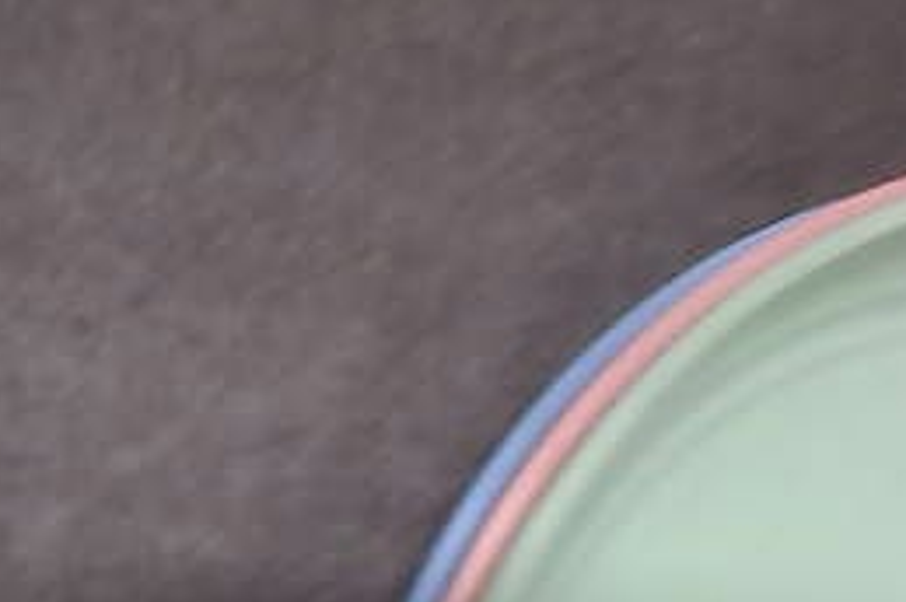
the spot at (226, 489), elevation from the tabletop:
0.0 centimetres
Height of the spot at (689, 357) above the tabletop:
3.4 centimetres
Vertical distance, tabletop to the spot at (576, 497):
3.2 centimetres
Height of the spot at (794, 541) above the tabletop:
2.3 centimetres
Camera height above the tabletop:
20.4 centimetres
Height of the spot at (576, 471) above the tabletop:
3.2 centimetres
